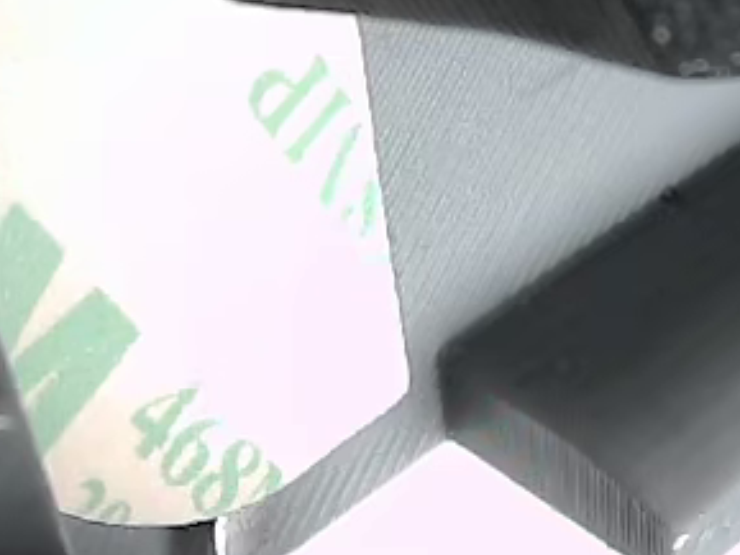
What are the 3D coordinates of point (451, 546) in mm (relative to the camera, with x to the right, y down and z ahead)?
(11, 35, 232)

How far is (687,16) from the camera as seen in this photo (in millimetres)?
64

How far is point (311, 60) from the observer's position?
9.8 centimetres

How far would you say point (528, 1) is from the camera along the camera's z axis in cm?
6.5

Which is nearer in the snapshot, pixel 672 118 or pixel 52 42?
pixel 52 42

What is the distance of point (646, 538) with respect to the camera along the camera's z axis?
4.39 inches

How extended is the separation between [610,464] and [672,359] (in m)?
0.010

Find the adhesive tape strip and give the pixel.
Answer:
(111, 285)

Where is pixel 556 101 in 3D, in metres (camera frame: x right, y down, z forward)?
(0.012, -0.012, 0.117)

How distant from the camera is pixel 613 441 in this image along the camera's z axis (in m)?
0.113

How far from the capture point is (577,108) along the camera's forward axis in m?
0.119

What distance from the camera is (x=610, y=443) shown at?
0.371ft

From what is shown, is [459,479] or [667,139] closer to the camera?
[667,139]

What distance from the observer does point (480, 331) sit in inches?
4.77

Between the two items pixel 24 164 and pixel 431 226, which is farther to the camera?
pixel 431 226

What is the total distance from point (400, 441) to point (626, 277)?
0.020m

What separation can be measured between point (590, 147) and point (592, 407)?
1.9 centimetres
